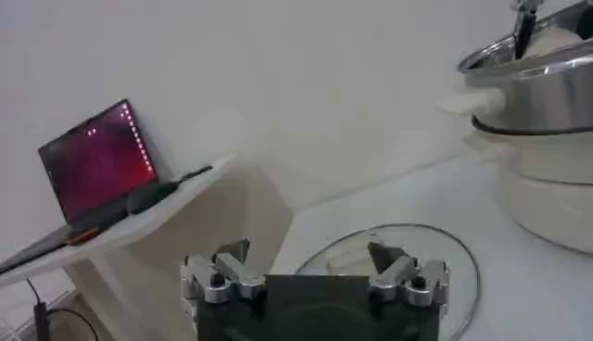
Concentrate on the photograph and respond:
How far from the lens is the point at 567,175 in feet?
0.941

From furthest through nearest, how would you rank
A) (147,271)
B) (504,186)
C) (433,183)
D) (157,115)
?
(147,271)
(157,115)
(433,183)
(504,186)

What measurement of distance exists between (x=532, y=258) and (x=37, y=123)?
123.4cm

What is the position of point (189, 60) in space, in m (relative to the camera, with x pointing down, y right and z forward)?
(-0.269, -0.260, 0.748)

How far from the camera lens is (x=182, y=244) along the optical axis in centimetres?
93.8

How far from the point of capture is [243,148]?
31.03 inches

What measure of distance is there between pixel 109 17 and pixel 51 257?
58.1 cm

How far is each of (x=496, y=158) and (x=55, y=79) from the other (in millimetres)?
1078

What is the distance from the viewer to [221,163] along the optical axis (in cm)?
72.5

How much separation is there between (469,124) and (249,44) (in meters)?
0.512

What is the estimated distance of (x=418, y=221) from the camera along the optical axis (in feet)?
1.693

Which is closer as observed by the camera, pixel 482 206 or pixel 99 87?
pixel 482 206

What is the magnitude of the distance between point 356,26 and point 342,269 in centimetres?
48.2

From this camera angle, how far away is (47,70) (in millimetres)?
862

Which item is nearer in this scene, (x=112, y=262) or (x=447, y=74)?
(x=447, y=74)

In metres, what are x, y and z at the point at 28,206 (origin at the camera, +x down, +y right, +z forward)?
(0.125, -0.932, 1.061)

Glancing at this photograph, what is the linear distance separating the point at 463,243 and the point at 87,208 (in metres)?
1.021

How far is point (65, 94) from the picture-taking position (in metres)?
0.872

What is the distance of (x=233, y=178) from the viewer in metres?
0.822

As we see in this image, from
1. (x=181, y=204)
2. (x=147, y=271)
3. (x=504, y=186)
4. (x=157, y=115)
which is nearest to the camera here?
(x=504, y=186)

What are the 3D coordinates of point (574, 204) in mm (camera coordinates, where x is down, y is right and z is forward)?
(33, 270, 294)

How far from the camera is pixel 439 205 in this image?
1.757 feet

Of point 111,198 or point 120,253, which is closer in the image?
point 111,198
